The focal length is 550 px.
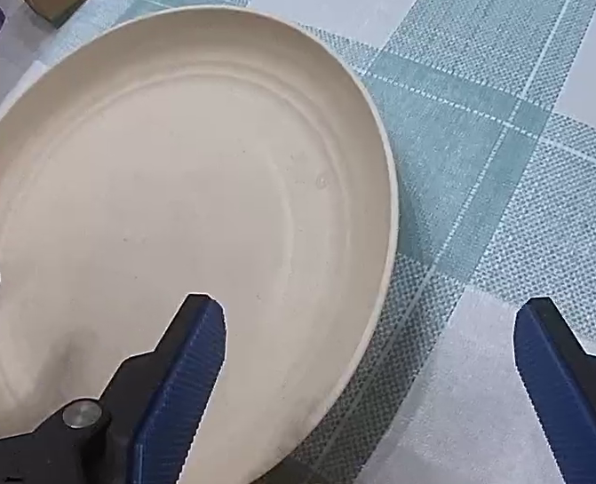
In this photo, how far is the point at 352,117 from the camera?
17.7 centimetres

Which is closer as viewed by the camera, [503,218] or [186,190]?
[503,218]

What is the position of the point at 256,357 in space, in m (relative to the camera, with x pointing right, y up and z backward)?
(-0.014, -0.038, -0.175)

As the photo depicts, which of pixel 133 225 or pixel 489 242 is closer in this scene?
pixel 489 242

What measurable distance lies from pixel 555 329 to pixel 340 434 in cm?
8.8

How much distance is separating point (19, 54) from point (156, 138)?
3.564 feet

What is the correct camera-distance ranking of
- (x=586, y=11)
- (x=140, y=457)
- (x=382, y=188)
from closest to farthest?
(x=140, y=457), (x=382, y=188), (x=586, y=11)

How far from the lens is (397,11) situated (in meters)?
0.217

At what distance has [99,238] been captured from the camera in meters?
0.216

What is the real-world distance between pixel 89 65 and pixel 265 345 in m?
0.151

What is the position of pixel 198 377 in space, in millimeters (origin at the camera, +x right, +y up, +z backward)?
(-19, -26, -102)

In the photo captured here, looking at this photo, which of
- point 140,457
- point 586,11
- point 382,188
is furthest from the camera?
point 586,11

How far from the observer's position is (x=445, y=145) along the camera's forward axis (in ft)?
0.615

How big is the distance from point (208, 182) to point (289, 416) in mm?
97

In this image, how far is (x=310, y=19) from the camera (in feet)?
0.751

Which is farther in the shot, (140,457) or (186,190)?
(186,190)

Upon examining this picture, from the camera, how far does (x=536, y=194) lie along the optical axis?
0.560 ft

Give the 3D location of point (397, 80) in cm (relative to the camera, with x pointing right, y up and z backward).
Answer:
(3.8, 6.3, -20.3)

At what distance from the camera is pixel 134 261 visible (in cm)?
20.7

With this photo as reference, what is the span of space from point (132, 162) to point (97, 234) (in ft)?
0.112

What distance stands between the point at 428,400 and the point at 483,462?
0.026 metres

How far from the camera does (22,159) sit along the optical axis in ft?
0.762

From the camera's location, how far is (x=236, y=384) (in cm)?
17.4
